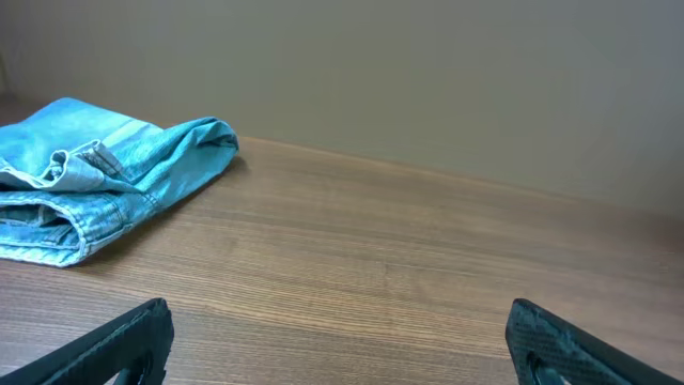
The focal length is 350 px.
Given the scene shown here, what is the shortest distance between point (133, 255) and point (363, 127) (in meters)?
0.402

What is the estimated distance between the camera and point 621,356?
0.206ft

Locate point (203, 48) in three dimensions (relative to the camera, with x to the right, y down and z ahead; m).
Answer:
(-0.218, -0.227, 0.541)

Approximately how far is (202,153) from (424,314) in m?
0.332

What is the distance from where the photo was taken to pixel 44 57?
555mm

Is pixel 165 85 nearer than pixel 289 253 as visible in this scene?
No

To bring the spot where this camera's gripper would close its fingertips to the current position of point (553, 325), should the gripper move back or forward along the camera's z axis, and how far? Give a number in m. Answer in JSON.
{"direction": "back", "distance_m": 0.019}

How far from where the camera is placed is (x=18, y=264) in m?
0.289

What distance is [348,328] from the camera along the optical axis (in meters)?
0.302

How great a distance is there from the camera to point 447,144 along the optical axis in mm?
615

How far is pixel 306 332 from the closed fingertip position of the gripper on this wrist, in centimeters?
21.4

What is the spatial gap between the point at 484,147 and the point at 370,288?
0.391 meters

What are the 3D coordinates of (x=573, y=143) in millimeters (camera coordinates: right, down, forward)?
(408, -88, 608)

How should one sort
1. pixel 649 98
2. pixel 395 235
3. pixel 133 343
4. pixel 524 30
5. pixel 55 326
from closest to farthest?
pixel 133 343 < pixel 55 326 < pixel 395 235 < pixel 524 30 < pixel 649 98

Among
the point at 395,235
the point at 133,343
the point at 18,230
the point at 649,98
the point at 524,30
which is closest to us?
the point at 133,343

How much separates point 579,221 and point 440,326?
405 millimetres

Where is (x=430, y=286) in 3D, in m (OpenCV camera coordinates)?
(0.094, 0.099, 0.371)

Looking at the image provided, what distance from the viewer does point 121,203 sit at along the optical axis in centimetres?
31.5

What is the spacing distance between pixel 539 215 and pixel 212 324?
1.719 ft

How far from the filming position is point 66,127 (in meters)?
0.440

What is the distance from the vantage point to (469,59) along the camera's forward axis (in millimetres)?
539

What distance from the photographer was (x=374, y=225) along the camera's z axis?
17.72 inches

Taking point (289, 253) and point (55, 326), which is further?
point (289, 253)

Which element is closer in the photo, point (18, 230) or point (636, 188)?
point (18, 230)

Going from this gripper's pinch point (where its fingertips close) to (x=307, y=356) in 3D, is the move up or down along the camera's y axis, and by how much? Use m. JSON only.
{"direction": "down", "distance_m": 0.094}

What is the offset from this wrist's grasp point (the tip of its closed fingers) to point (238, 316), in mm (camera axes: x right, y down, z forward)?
(-86, 69, 195)

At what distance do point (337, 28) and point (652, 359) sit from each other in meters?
0.550
